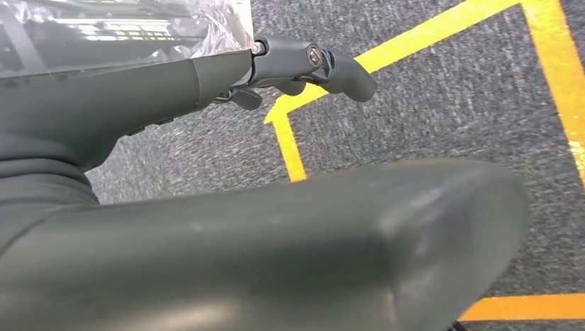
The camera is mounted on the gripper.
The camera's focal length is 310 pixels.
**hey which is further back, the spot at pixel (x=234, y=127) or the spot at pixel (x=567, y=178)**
spot at pixel (x=234, y=127)

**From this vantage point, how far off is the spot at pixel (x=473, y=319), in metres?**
0.407

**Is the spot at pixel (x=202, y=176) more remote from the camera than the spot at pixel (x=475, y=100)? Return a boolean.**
true

